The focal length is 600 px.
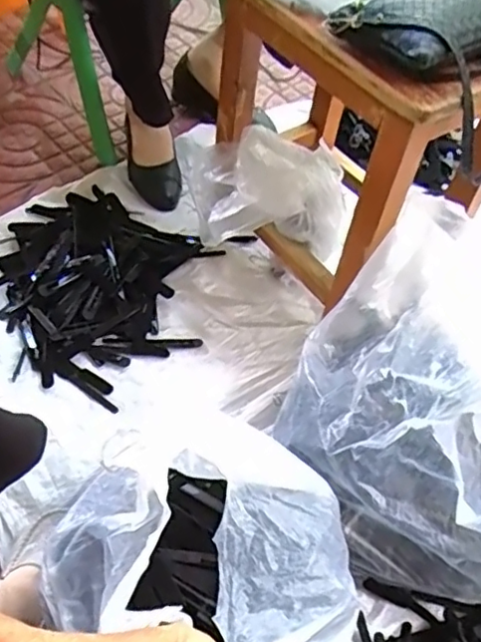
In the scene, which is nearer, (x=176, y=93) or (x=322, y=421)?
(x=322, y=421)

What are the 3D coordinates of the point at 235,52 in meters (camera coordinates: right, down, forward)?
(-0.007, -0.322, 0.763)

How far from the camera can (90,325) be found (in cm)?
83.7

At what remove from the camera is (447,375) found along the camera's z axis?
24.19 inches

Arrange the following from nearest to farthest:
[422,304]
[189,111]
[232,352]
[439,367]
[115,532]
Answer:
[115,532] → [439,367] → [422,304] → [232,352] → [189,111]

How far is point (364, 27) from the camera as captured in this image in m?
0.59

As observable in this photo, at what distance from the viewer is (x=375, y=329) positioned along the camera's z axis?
2.342 feet

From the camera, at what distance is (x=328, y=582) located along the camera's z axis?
22.16 inches

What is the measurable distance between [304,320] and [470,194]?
10.63 inches

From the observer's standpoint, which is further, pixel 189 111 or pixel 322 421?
pixel 189 111

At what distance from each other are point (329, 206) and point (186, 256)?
9.44 inches

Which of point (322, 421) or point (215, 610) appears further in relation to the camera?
point (322, 421)

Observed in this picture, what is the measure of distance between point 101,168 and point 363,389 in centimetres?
64.3

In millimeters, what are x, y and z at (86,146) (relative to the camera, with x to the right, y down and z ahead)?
(-274, -306, 1087)

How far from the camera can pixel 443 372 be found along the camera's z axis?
2.031ft

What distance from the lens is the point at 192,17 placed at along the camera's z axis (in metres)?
1.35

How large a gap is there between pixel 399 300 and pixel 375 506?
0.25 m

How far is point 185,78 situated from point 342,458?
2.596 ft

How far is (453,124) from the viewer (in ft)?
2.04

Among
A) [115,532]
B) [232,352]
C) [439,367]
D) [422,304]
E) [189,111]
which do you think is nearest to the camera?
[115,532]

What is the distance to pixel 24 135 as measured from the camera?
1111 millimetres

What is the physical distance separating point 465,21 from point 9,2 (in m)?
0.89

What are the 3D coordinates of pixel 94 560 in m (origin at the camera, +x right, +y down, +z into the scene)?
(-0.125, 0.205, 0.495)
